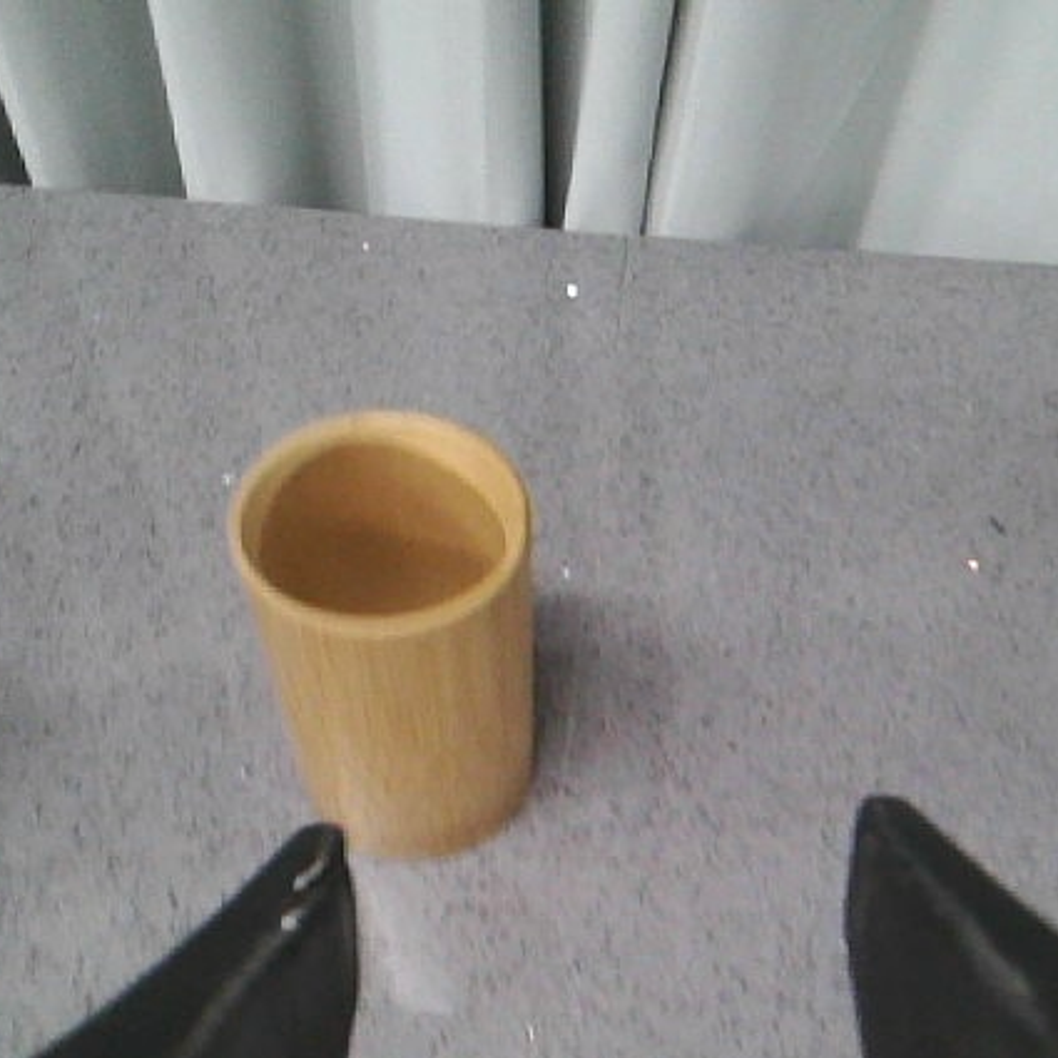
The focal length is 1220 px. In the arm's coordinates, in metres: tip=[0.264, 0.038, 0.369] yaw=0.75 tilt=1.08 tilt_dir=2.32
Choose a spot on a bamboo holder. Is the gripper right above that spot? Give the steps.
Bamboo holder: at (382, 524)
Where the gripper would land: below the picture
Error right in the picture ≈ -0.071 m
Error up in the picture ≈ 0.206 m
Picture right, in the arm's axes = (cos(yaw), sin(yaw)) = (cos(0.75), sin(0.75)) = (0.732, 0.682)
Picture up, in the arm's axes = (-sin(yaw), cos(yaw)) = (-0.682, 0.732)
Move = error right · picture right + error up · picture up = -0.071 · (0.732, 0.682) + 0.206 · (-0.682, 0.732) = (-0.192, 0.102) m
Goal = tip + move = (0.264, 0.038) + (-0.192, 0.102) = (0.072, 0.140) m
Length of the move = √((-0.192)² + 0.102²) = 0.217 m
Lined up (within 0.02 m)? 0.217 ≥ 0.02, so no
